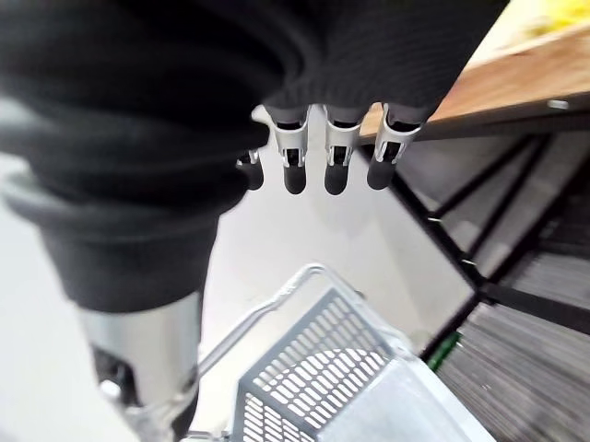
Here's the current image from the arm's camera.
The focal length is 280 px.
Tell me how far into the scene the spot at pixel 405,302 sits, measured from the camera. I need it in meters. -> 0.764 m
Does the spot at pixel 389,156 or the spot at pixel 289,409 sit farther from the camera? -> the spot at pixel 289,409
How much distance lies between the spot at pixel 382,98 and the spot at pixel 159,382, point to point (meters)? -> 0.097 m
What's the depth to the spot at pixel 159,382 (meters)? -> 0.070 m
